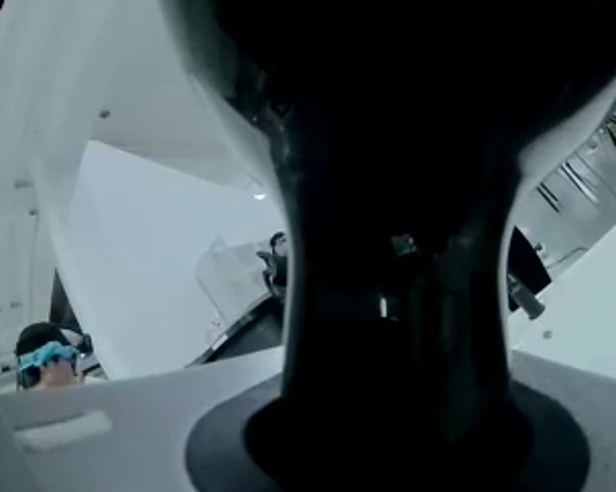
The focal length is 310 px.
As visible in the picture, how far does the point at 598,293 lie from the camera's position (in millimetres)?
399

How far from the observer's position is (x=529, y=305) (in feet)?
1.76

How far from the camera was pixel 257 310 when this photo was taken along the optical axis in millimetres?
1447

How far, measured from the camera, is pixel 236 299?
8.996 feet
